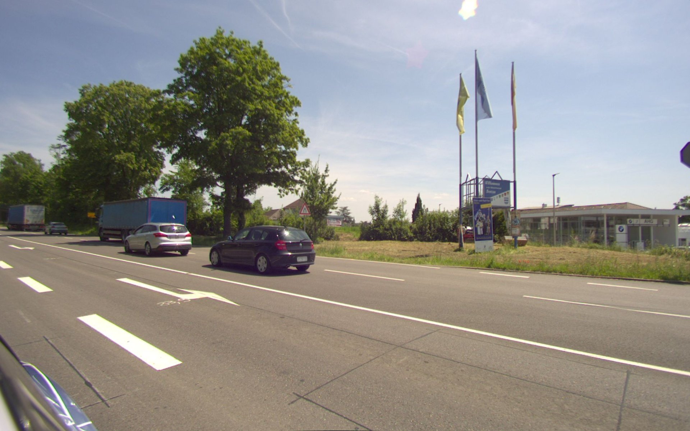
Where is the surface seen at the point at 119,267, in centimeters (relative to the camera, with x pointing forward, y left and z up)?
(1134, 695, -164)

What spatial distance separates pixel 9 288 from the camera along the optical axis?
802cm

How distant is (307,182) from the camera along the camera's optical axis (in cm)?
2796

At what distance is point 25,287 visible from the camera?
816 centimetres

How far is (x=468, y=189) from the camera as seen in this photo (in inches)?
921

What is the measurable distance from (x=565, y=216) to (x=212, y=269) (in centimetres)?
6956

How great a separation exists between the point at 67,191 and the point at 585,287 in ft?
249

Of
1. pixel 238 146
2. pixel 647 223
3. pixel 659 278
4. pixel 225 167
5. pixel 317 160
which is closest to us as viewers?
pixel 659 278

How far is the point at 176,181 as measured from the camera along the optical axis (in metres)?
41.4

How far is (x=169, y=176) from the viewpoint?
138ft

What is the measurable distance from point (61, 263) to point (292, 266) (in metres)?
9.00

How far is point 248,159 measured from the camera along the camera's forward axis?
26900 millimetres

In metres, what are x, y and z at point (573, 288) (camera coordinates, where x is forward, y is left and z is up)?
(8.77, -5.71, -1.77)

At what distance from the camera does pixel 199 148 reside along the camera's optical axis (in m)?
26.8

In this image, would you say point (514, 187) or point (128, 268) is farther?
point (514, 187)

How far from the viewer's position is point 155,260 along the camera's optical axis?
45.9ft

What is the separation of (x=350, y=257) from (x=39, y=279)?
1129 cm

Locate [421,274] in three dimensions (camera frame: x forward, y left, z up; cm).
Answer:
(1109, -253, -180)

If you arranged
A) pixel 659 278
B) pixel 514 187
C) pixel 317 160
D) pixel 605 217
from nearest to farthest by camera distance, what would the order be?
pixel 659 278 < pixel 514 187 < pixel 317 160 < pixel 605 217

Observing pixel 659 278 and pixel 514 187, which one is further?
pixel 514 187

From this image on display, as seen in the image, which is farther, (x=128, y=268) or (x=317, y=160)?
(x=317, y=160)

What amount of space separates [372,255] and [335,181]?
42.5ft

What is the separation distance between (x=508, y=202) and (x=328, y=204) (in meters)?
12.7
